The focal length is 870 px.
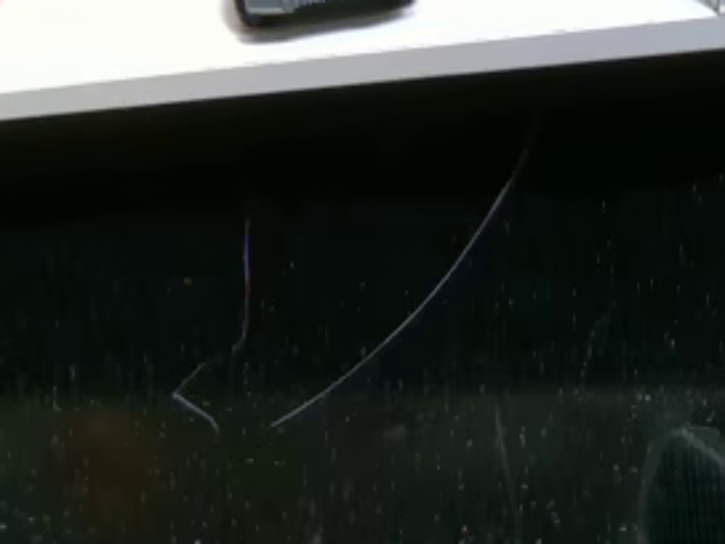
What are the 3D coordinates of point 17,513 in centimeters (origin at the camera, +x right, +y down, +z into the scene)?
(-11.0, 7.7, 26.5)

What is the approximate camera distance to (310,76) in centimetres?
29.1

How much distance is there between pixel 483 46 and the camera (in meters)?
0.286

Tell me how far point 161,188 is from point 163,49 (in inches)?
4.05

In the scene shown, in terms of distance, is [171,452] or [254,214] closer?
[171,452]

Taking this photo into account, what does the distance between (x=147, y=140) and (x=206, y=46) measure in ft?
0.436

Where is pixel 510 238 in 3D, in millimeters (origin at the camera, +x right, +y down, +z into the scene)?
(54, -13, 348)

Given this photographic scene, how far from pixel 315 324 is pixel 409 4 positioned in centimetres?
11.8

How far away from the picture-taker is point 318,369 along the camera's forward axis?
0.304m

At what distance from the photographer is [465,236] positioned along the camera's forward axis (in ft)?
1.150

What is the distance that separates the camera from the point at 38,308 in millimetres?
339

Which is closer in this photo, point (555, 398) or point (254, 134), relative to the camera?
point (555, 398)

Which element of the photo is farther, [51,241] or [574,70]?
[574,70]

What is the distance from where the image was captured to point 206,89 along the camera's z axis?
295mm

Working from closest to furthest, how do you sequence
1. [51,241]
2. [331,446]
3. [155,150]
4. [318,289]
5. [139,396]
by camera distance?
[331,446]
[139,396]
[318,289]
[51,241]
[155,150]

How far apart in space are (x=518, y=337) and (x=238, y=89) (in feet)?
0.417

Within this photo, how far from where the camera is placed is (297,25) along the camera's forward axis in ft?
0.998

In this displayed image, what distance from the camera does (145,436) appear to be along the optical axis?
28.6 centimetres

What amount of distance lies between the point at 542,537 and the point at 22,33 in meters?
0.261

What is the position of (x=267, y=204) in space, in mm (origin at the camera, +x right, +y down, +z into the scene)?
(-42, -30, 378)

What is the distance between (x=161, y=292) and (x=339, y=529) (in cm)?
12.9

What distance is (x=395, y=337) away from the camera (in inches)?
12.31

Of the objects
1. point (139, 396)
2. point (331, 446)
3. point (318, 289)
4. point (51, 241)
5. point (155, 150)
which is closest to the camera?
point (331, 446)
